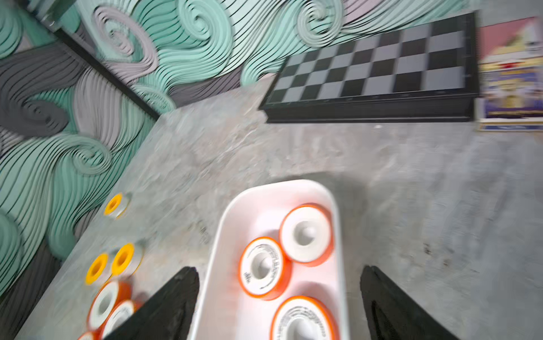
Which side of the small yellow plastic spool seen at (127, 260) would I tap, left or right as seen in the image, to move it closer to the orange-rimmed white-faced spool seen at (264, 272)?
Left.
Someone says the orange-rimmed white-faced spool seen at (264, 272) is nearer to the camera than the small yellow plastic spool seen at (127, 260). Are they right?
Yes.
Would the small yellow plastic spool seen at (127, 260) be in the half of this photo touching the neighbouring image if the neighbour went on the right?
No.
